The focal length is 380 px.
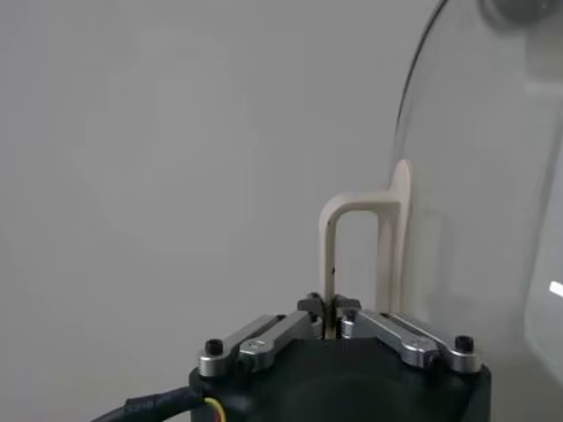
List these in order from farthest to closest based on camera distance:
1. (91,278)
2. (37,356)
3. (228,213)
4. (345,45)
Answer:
1. (37,356)
2. (91,278)
3. (228,213)
4. (345,45)

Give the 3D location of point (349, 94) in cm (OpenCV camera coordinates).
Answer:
(9.7, -16.6, 53.5)

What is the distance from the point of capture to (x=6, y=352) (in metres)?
0.729

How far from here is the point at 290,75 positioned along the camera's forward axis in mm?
536

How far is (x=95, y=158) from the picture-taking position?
0.593 metres

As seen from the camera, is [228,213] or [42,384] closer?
[228,213]

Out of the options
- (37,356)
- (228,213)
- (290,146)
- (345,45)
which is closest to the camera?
(345,45)

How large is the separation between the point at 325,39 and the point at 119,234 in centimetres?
44.1

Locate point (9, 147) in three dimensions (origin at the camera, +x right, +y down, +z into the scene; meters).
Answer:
(-0.412, -0.096, 0.597)

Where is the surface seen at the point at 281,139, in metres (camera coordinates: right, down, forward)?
(0.001, -0.107, 0.565)

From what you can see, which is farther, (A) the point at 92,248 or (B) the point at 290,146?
(A) the point at 92,248

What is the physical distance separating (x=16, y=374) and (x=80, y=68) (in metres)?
0.589

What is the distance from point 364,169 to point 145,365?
0.537m

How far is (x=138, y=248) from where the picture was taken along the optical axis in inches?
25.26

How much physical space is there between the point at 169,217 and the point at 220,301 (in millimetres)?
167

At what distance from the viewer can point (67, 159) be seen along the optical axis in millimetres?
597

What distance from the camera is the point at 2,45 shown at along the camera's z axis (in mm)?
549

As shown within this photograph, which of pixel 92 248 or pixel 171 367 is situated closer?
pixel 92 248

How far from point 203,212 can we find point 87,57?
0.272 meters

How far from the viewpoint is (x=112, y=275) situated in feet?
2.173

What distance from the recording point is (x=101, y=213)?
0.625 meters

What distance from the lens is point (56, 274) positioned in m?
0.670

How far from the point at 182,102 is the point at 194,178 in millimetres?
113
